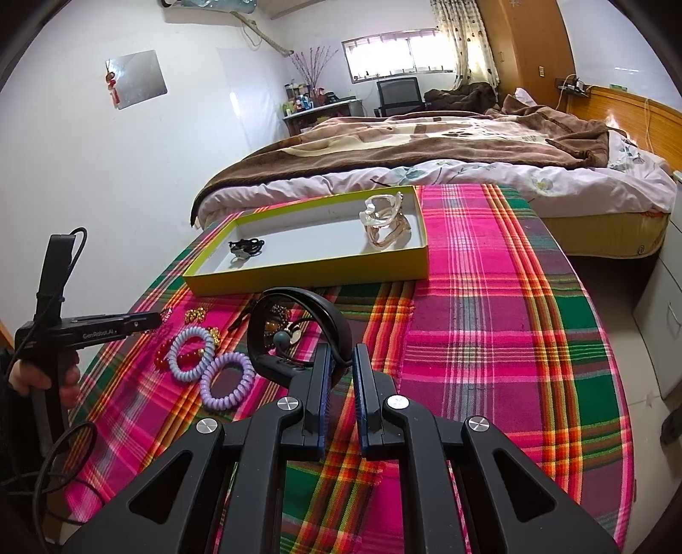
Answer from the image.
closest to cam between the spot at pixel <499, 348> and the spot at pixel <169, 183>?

The spot at pixel <499, 348>.

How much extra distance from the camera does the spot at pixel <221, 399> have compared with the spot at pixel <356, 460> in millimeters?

43 millimetres.

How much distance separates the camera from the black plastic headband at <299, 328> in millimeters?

217 millimetres.

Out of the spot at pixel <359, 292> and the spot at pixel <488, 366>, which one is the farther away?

The spot at pixel <359, 292>.

